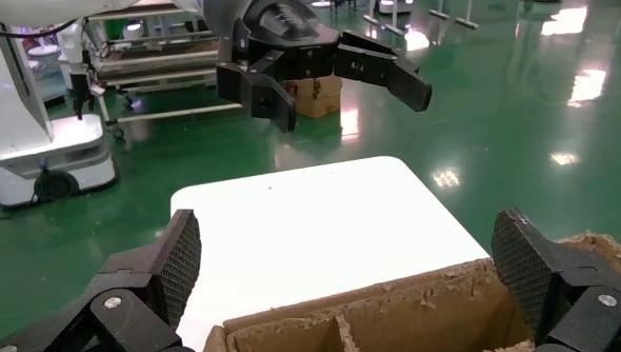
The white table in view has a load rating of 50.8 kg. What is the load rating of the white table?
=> The white table has a load rating of 50.8 kg.
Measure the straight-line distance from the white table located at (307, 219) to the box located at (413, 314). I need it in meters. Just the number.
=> 0.51
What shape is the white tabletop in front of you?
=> Rectangular with rounded corners
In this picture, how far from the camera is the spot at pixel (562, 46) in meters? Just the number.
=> 3.76
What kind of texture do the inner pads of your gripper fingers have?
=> A fine crosshatched grid
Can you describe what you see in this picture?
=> Your black gripper fingers frame an open cardboard box in front of a white table, with another robotic gripper above and a shiny green floor behind.
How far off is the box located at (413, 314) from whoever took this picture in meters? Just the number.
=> 0.43
